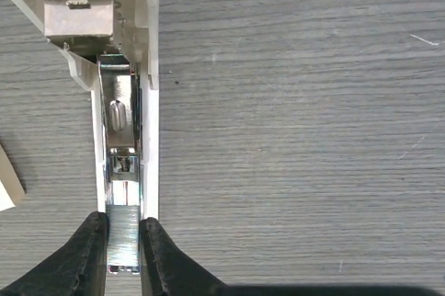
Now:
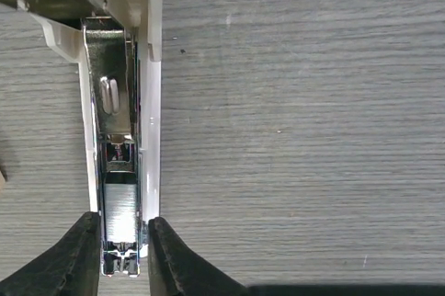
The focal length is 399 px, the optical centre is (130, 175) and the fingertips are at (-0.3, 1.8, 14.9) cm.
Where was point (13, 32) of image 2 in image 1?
[37, 67]
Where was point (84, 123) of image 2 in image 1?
[94, 142]
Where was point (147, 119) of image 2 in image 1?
[147, 138]
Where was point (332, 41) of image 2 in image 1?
[299, 75]
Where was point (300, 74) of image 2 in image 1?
[274, 101]
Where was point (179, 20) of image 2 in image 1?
[174, 57]
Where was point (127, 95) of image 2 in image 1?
[131, 117]
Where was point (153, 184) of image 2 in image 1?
[152, 193]
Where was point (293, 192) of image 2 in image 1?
[274, 203]
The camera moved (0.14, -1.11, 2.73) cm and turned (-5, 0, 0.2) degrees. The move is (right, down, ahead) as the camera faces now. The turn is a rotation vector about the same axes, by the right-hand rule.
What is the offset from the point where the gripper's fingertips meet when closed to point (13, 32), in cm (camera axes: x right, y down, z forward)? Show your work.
In image 1: (37, 67)
Lens distortion: small
With the camera's turn undone = (37, 67) rotated by (5, 0, -0.2) degrees = (34, 29)
Parallax in x = 34 - 13 = 21 px
Pixels from centre = 34 - 130 = -96 px
Depth = (focal length * move right - pixels from centre * move ahead) / parallax = (399 * 0.14 - (-96) * 2.73) / 21 = (55.86 - (-262.08)) / 21 = 317.94 / 21 = 15.1 cm
Right of the camera = (x - centre x) * depth / focal length = (13 - 130) * 15.1 / 399 = -4.4 cm
Down from the camera = (y - centre y) * depth / focal length = (32 - 175) * 15.1 / 399 = -5.4 cm
Offset = (right, down, depth) - fingertips = (-4.4, -5.4, 15.1) - (-0.3, 1.8, 14.9) = (-4.1, -7.2, 0.2) cm
Would the fingertips close on that exact spot? no
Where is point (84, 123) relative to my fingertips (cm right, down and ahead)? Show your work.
In image 1: (94, 142)
Lens distortion: small
With the camera's turn undone = (94, 142) rotated by (5, 0, -0.2) degrees = (93, 107)
Parallax in y = 107 - 123 = -16 px
Pixels from centre = 107 - 175 = -68 px
Depth = (focal length * move down - pixels from centre * move ahead) / parallax = (399 * (-1.11) - (-68) * 2.73) / (-16) = (-442.89 - (-185.64)) / (-16) = -257.25 / (-16) = 16.1 cm
Right of the camera = (x - centre x) * depth / focal length = (84 - 130) * 16.1 / 399 = -1.9 cm
Down from the camera = (y - centre y) * depth / focal length = (123 - 175) * 16.1 / 399 = -2.1 cm
Offset = (right, down, depth) - fingertips = (-1.9, -2.1, 16.1) - (-0.3, 1.8, 14.9) = (-1.6, -3.9, 1.2) cm
Would the fingertips close on that exact spot? no
